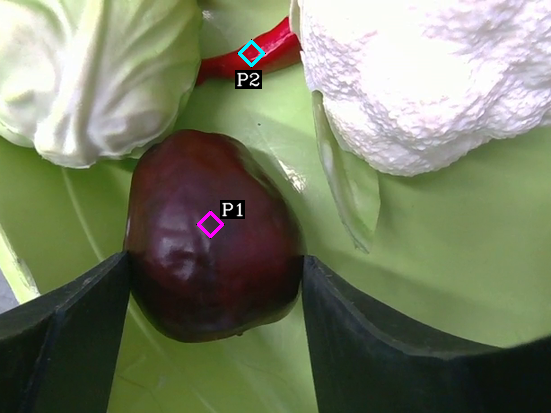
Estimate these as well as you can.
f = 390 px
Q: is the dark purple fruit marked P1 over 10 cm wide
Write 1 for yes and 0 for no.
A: 0
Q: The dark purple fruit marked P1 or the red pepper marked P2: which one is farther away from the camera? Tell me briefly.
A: The red pepper, by depth.
